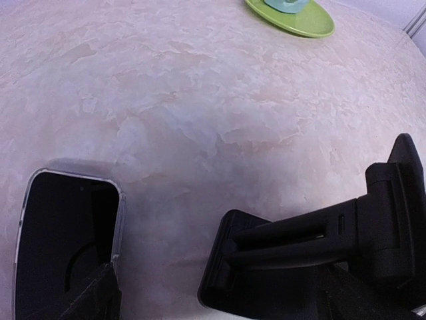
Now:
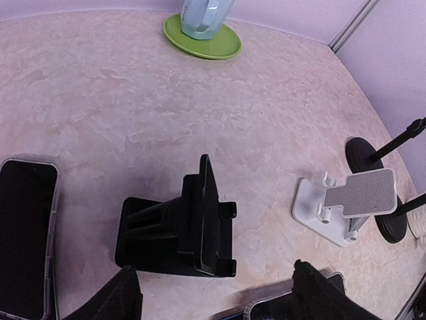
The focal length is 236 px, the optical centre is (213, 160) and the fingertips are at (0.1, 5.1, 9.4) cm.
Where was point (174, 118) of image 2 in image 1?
[276, 110]
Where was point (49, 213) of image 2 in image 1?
[109, 257]
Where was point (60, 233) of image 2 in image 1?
[124, 279]
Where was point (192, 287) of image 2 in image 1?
out of view
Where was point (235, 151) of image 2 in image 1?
[350, 157]
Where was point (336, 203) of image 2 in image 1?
out of view
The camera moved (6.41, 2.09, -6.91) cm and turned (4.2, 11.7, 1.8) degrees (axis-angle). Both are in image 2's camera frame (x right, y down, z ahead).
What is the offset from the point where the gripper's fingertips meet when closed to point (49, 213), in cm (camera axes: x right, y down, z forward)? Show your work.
In image 1: (109, 257)
Lens distortion: significant, but it mostly cancels in the depth
Without the rotation = (109, 257) rotated by (-4.2, -11.7, -1.8) degrees = (43, 296)
Parallax in y = 296 - 213 = 83 px
Pixels from centre = 296 - 160 = 136 px
Depth = (focal length * move down - pixels from centre * move ahead) / parallax = (236 * 2.09 - 136 * (-6.91)) / 83 = (493.24 - (-939.76)) / 83 = 1433 / 83 = 17.3 cm
Right of the camera ≈ -14.8 cm
Down from the camera ≈ 4.7 cm
From the fingertips = (right, down, depth) - fingertips = (-14.8, 4.7, 17.3) - (0.1, 5.1, 9.4) = (-14.9, -0.4, 7.9) cm
Between the fingers? no
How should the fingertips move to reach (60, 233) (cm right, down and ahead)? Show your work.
In image 1: (124, 279)
Lens distortion: significant, but it mostly cancels in the depth
Without the rotation = (124, 279) rotated by (-4.2, -11.7, -1.8) degrees = (63, 320)
Parallax in y = 320 - 233 = 87 px
Pixels from centre = 320 - 160 = 160 px
Depth = (focal length * move down - pixels from centre * move ahead) / parallax = (236 * 2.09 - 160 * (-6.91)) / 87 = (493.24 - (-1105.6)) / 87 = 1598.84 / 87 = 18.4 cm
Right of the camera ≈ -14.6 cm
Down from the camera ≈ 7.0 cm
From the fingertips = (right, down, depth) - fingertips = (-14.6, 7.0, 18.4) - (0.1, 5.1, 9.4) = (-14.7, 1.9, 9.0) cm
Between the fingers? no
